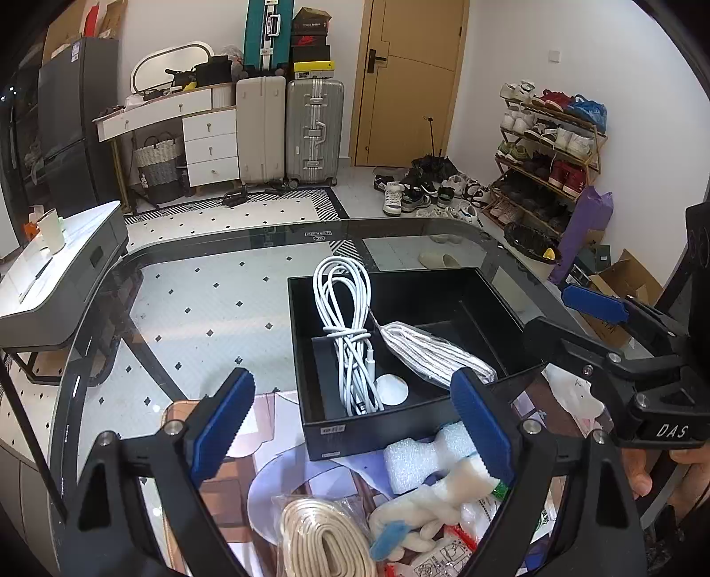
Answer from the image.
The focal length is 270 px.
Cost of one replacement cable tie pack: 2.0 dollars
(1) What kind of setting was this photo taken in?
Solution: It was taken indoors, in a room of what looks like a home.
(2) distance from camera to point column 395, row 163?
Solution: Around 218.6 cm.
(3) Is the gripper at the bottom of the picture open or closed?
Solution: The gripper is open.
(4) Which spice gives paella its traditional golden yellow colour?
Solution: Saffron
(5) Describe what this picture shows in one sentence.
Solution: Gripper fingers with blue pads reach towards a black box holding bundled white cables, in a room with suitcases and a shoe rack in the background.
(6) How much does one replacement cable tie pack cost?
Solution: It costs 2.0 dollars.
